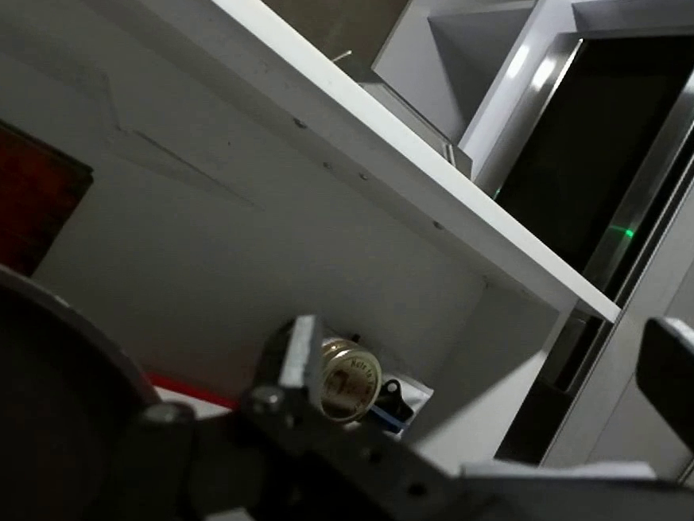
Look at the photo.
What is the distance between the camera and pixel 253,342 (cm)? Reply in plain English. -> Looks like 53.8 centimetres.
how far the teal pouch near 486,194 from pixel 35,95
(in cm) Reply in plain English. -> I can't see the teal pouch here.
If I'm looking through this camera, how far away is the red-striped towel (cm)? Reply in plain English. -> No red-striped towel in view, so I can't say.
